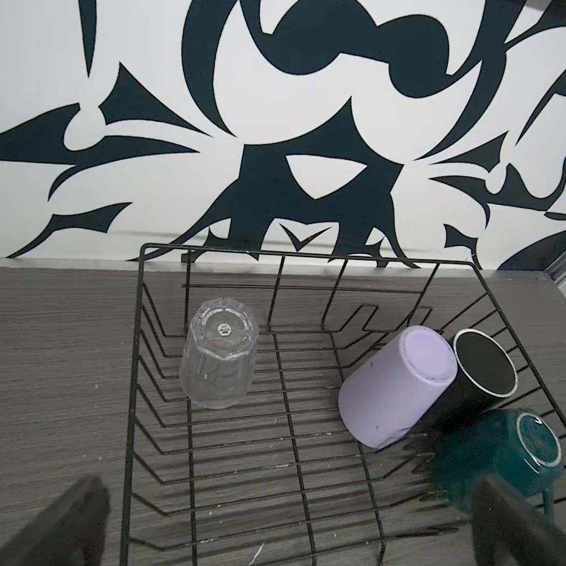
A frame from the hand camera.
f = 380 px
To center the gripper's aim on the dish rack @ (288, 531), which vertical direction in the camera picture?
Down.
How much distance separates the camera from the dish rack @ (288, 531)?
37.3cm.
